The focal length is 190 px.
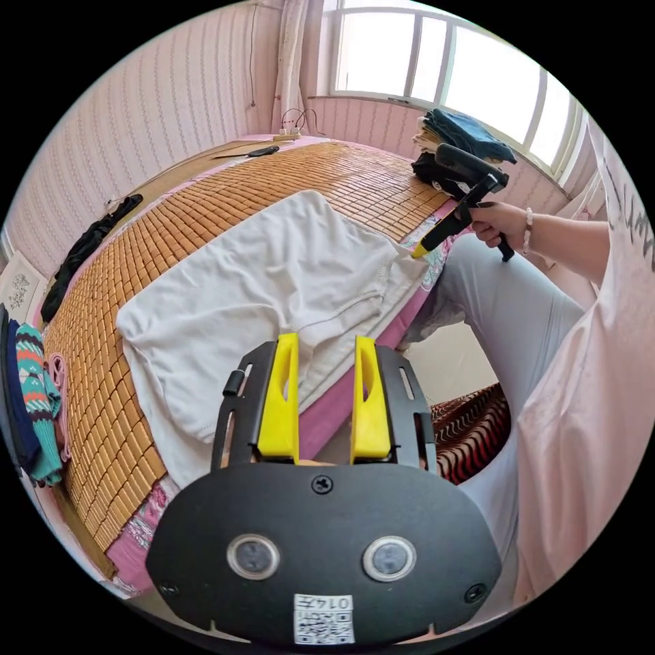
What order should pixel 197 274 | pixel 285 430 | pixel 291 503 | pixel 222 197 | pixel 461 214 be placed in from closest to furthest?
pixel 291 503 → pixel 285 430 → pixel 461 214 → pixel 197 274 → pixel 222 197

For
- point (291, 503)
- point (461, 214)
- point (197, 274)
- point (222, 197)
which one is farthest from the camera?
point (222, 197)

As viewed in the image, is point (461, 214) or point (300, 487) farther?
point (461, 214)

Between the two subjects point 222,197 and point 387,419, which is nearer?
point 387,419

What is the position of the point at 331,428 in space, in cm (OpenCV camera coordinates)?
(0.2, 10.3, 19.7)

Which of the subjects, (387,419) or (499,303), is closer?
(387,419)

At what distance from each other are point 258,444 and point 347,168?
0.741 m

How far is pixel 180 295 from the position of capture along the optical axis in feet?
0.761

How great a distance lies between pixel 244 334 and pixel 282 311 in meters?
0.053

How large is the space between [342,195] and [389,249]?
21.9 centimetres

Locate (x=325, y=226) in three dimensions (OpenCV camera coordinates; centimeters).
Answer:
(-0.9, -18.8, 30.9)

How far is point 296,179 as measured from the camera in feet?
1.454

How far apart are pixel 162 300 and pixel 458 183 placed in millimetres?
806

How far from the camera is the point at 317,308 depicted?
0.781 ft

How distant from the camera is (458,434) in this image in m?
0.231

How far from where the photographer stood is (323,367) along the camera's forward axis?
0.689 ft

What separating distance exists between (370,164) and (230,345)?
0.784 m

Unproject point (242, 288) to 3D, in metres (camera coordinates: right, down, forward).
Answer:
(-0.119, -0.062, 0.241)

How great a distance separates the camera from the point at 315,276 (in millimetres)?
258

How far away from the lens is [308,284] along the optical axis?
25.2cm

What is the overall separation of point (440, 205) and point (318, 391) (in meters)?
0.583

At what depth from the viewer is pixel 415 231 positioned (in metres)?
0.342

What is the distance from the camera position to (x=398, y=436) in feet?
0.210
